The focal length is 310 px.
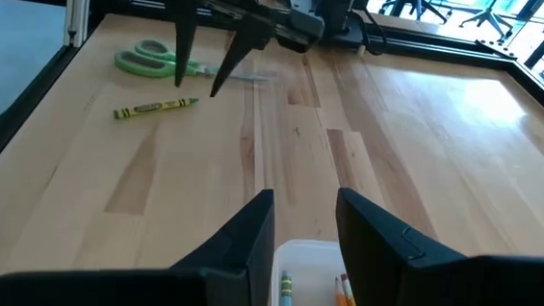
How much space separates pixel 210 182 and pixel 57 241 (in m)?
0.124

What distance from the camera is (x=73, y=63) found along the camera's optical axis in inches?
14.71

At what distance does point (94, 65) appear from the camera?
14.84 inches

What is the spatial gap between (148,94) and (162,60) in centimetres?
6.2

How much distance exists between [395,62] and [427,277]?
54.9 centimetres

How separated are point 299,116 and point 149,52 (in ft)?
0.695

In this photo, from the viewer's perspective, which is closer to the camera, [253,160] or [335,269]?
[335,269]

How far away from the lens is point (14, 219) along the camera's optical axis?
0.233 metres

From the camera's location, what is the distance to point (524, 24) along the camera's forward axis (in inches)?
124.80

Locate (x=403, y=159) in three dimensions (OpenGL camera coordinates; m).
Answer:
(0.154, -0.007, -0.361)

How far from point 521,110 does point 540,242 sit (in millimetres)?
278

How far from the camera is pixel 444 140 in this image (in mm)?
400

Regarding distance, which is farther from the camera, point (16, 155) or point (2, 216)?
point (16, 155)

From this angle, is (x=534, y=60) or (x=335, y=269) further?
(x=534, y=60)

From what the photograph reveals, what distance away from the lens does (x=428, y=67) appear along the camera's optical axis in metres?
0.540

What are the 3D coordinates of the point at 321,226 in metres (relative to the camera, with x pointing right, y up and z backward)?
(0.044, -0.066, -0.279)

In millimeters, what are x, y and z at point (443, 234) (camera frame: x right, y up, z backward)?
(164, -78, -296)

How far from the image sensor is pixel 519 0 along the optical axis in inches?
124.27

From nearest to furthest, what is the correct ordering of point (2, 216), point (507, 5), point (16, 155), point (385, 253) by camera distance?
1. point (385, 253)
2. point (2, 216)
3. point (16, 155)
4. point (507, 5)

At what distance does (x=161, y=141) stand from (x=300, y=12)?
0.182 meters

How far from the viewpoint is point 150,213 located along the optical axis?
258 millimetres

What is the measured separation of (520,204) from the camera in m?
0.343

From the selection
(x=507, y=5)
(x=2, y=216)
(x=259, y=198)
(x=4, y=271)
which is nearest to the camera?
(x=259, y=198)
